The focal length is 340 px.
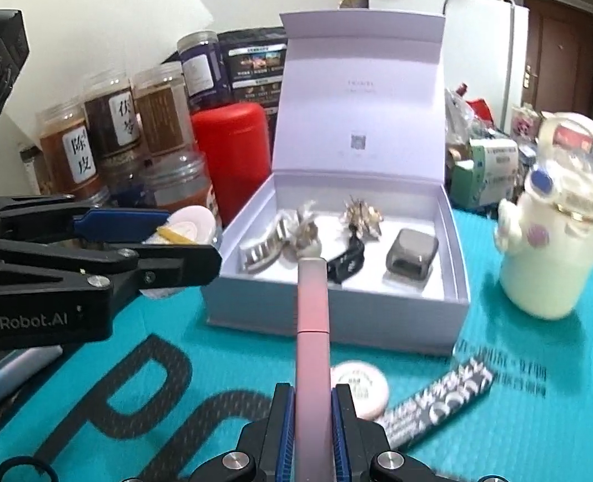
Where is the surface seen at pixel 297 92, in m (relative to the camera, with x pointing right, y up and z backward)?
(-0.001, 0.209, -0.447)

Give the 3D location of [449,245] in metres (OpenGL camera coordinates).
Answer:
(0.152, -0.001, -0.318)

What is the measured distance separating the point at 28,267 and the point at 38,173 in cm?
36.4

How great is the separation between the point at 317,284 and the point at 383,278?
0.205 metres

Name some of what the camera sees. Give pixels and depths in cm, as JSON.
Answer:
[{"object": "flat black packet", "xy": [442, 402], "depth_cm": 19.4}, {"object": "slim pink tube", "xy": [314, 368], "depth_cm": 11.4}, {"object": "cream cartoon bottle", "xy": [558, 235], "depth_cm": 22.3}, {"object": "open lilac box", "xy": [453, 280], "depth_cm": 28.2}]

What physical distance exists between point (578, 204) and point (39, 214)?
0.361 m

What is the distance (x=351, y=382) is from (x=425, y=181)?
28.1 cm

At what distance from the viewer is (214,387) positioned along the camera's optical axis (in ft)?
0.790

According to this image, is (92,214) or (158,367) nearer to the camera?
(92,214)

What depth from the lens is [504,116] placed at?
2.903ft

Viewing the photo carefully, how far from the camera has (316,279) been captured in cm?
14.7

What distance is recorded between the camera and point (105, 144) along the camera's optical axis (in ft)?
1.116

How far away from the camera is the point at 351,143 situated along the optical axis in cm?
42.4

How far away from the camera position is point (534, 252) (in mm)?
245

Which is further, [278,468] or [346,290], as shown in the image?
[346,290]

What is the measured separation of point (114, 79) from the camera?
0.313 meters

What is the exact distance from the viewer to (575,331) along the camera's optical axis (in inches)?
9.89

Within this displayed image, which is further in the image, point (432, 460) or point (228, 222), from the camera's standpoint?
point (228, 222)
